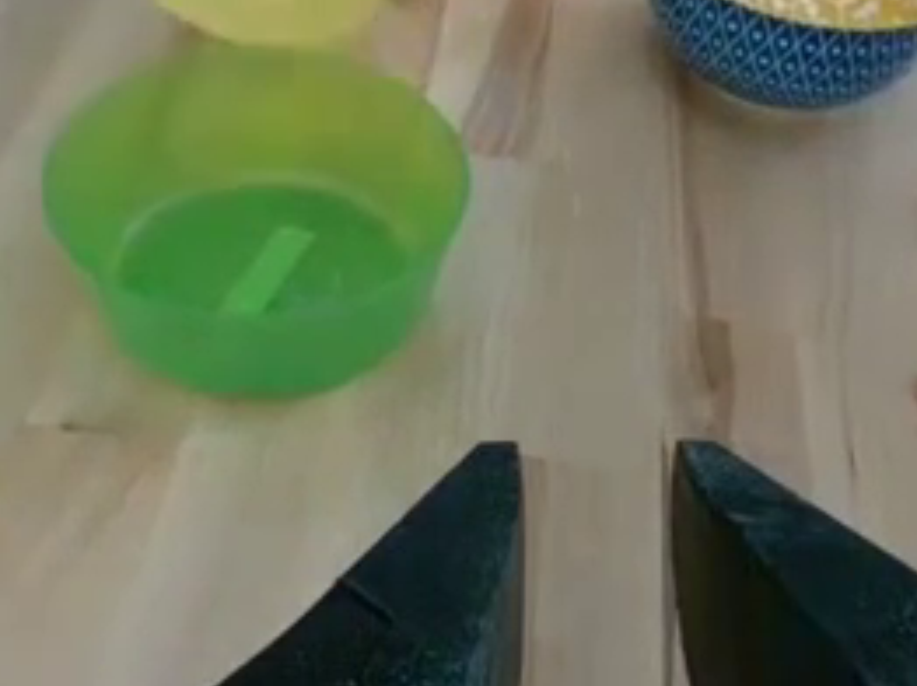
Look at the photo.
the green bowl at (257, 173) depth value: 37.5 centimetres
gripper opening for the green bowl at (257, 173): 11.3 centimetres
